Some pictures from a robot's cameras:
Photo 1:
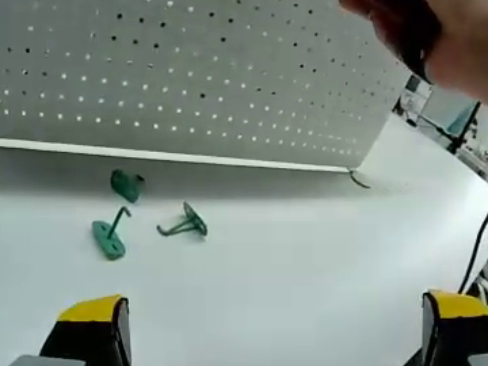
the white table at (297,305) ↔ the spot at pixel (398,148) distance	942 mm.
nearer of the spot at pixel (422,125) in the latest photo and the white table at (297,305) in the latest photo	The white table at (297,305) in the latest photo.
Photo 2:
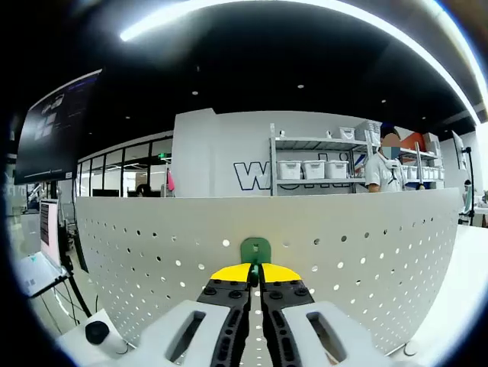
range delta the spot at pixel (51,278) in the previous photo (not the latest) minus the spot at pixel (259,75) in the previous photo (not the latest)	-176 mm.
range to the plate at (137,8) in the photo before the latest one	255 mm.
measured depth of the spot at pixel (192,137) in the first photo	394 mm.
